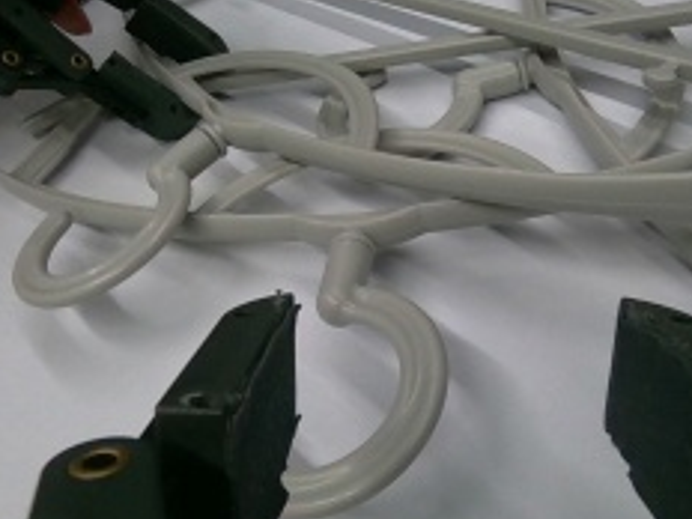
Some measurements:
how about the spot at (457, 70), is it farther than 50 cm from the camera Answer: No
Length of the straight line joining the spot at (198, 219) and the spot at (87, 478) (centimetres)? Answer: Roughly 17 cm
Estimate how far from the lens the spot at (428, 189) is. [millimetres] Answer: Roughly 194 mm
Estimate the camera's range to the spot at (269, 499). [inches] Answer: Roughly 3 in
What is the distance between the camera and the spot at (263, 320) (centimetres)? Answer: Roughly 9 cm
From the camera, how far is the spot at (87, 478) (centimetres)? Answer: Roughly 7 cm
